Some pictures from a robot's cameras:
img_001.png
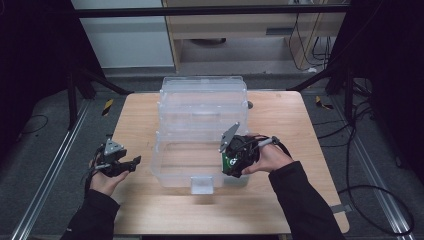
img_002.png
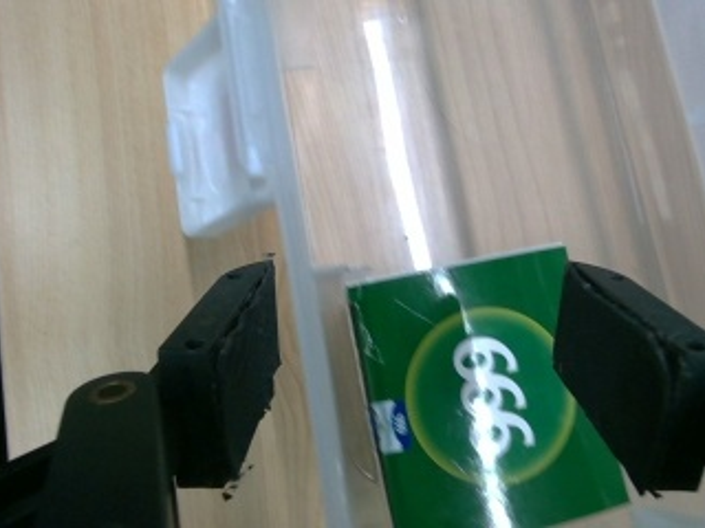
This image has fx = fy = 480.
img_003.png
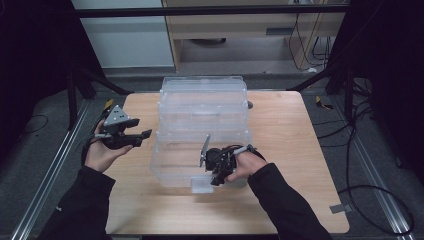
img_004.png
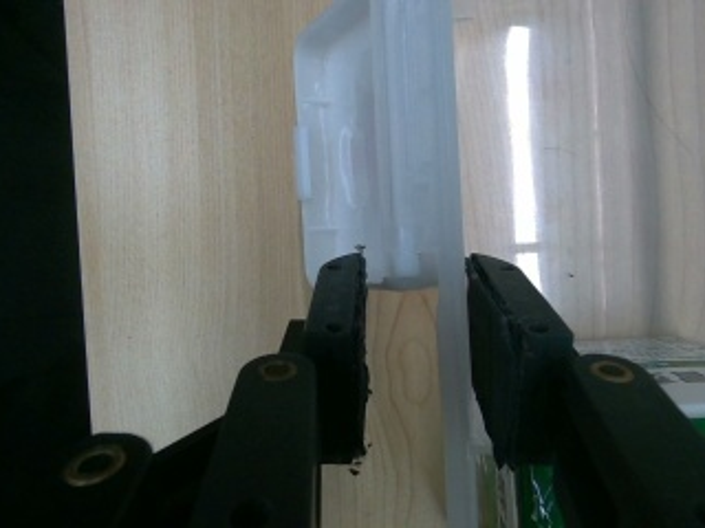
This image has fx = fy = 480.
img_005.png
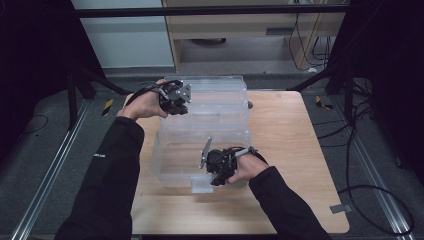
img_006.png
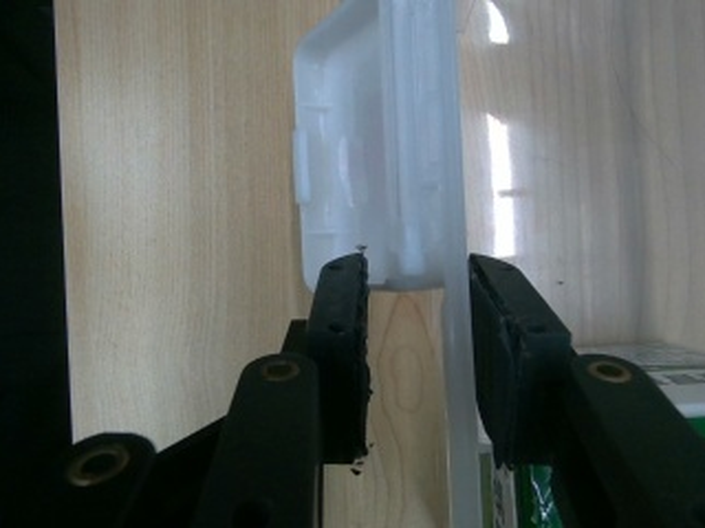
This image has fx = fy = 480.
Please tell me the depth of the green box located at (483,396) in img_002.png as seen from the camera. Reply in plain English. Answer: It's roughly 14.8 centimeters from the lens.
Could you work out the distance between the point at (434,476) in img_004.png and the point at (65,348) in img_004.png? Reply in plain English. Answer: I get 18.3 centimeters.
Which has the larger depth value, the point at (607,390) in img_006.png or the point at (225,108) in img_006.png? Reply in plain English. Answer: That's the point at (225,108) in img_006.png.
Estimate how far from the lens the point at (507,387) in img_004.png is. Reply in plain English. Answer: It's 7.4 centimeters away.
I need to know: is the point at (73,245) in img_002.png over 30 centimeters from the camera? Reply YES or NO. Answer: NO.
